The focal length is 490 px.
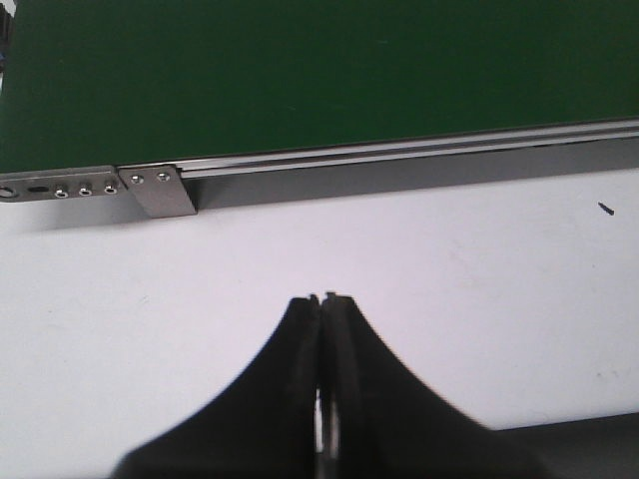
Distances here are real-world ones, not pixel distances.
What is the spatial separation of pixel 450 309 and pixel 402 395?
0.879ft

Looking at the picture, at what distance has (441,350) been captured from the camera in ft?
1.05

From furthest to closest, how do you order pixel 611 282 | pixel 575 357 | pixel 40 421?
1. pixel 611 282
2. pixel 575 357
3. pixel 40 421

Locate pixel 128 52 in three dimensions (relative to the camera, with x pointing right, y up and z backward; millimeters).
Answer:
(-129, 111, -331)

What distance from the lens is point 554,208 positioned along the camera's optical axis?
0.36m

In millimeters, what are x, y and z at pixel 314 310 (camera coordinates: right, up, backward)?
(-1, -22, -113)

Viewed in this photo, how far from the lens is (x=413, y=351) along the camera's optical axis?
0.32 metres

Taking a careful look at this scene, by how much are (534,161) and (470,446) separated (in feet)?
1.17

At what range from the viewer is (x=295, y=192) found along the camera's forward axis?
0.37 metres

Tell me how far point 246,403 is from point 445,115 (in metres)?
0.28

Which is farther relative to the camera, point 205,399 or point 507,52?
point 507,52

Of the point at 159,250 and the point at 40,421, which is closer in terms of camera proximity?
the point at 40,421

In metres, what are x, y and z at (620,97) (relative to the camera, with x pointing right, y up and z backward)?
(0.196, 0.079, -0.323)

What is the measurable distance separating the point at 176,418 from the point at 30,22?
0.926 ft

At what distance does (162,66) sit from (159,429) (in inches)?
9.06

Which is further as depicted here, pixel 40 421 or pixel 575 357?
pixel 575 357

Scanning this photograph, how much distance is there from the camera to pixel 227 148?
0.30 metres

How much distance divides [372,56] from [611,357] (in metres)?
0.25

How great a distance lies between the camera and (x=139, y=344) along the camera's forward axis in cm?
31.8

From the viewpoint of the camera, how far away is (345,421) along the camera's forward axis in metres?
0.07

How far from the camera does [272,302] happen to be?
331mm

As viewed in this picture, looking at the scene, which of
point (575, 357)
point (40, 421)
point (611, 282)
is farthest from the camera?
point (611, 282)

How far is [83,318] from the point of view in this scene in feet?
1.06
